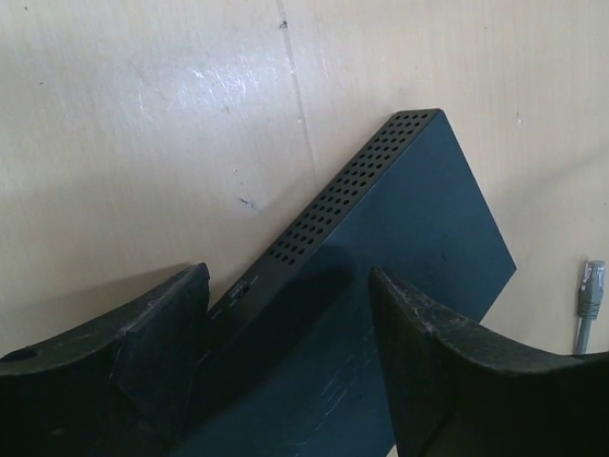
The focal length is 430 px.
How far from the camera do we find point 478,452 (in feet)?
0.21

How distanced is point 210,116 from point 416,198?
83 millimetres

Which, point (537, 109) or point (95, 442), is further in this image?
point (537, 109)

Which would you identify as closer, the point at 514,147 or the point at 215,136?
the point at 215,136

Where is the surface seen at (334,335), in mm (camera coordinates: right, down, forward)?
(11, 38, 154)

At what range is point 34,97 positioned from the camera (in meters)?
0.12

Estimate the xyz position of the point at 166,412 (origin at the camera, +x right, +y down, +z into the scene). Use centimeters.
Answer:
(-3.5, 4.7, 11.0)

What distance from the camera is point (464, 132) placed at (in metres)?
0.21

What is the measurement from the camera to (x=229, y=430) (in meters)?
0.14

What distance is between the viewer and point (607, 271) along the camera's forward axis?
12.83 inches

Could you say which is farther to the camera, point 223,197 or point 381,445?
point 381,445

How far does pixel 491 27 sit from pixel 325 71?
0.10m

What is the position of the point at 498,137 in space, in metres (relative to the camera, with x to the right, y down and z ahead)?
(0.103, -0.049, 0.227)

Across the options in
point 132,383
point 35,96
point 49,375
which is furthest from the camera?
point 35,96

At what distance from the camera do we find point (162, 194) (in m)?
0.14

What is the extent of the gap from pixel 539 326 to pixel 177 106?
26.7 centimetres

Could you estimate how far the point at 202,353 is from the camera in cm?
13.7

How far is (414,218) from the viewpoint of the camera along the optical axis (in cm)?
16.8

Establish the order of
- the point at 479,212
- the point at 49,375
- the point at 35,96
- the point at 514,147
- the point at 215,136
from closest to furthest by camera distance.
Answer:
1. the point at 49,375
2. the point at 35,96
3. the point at 215,136
4. the point at 479,212
5. the point at 514,147

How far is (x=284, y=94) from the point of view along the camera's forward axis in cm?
15.7

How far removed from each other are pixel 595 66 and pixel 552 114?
0.05 m
